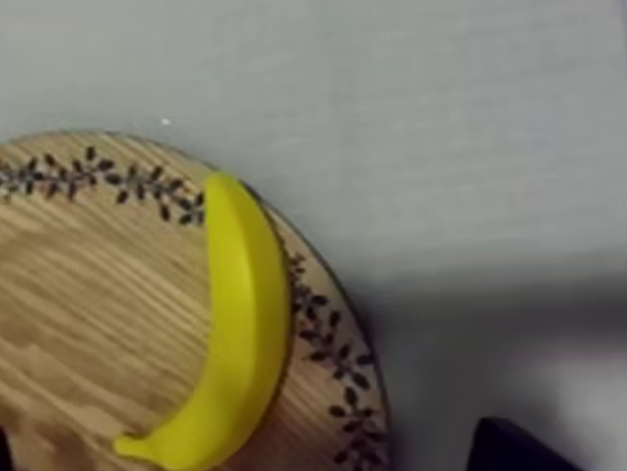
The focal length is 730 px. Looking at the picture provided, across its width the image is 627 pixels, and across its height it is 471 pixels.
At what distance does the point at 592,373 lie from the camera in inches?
10.57

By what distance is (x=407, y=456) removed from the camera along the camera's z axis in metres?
0.285

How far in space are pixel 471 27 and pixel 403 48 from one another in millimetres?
28

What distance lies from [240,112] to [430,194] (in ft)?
0.265

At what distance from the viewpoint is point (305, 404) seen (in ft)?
0.945

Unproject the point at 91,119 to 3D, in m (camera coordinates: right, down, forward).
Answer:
(-0.093, -0.049, 0.296)

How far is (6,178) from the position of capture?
29.8cm

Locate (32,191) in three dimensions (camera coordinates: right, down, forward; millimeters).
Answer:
(-120, -19, 297)

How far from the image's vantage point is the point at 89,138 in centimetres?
28.7

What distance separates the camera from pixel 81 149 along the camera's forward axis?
28.8 centimetres

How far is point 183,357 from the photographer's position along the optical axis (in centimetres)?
29.5

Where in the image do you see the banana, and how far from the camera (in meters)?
(243, 319), 0.260 meters

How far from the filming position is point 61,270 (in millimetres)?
302

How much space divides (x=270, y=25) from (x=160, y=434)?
0.172 metres

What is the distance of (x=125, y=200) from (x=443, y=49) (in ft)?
0.460

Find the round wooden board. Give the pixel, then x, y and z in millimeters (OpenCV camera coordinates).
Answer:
[29,347], at (-127, 51, 308)
